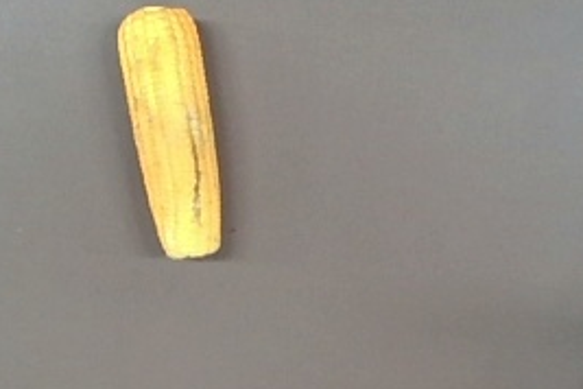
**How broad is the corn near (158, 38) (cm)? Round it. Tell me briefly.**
The breadth of the corn near (158, 38) is about 5 centimetres.

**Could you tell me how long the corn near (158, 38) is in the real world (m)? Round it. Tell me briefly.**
The length of the corn near (158, 38) is about 0.15 metres.

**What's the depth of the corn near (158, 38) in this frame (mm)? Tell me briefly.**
The distance between the lens and the corn near (158, 38) is 497 millimetres.

